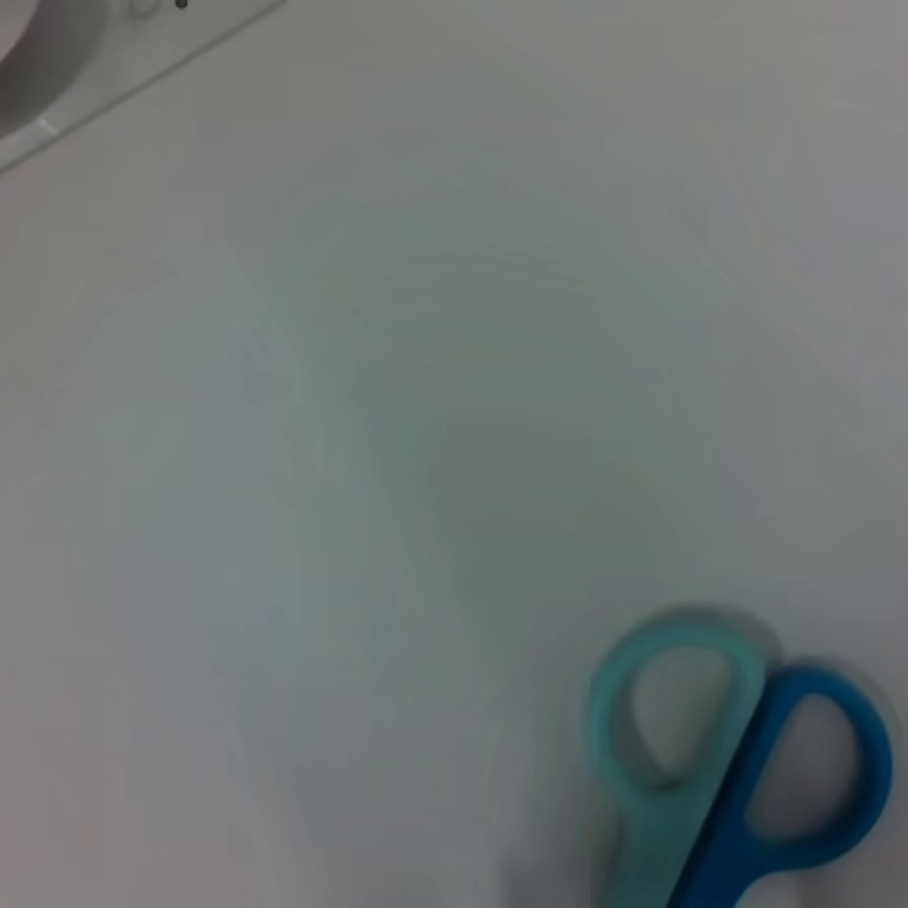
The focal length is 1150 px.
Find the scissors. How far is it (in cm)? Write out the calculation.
Pixel: (691, 846)
Opposite edges: (593, 764), (891, 764)
Apparent size = 891 - 593 = 298 px
Real size ~ 5.1 cm
Distance = focal length * real size / apparent size = 1150 * 5.1 / 298 = 19.7 cm
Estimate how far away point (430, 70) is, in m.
0.203
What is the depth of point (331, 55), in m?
0.204
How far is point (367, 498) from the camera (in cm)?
20.4
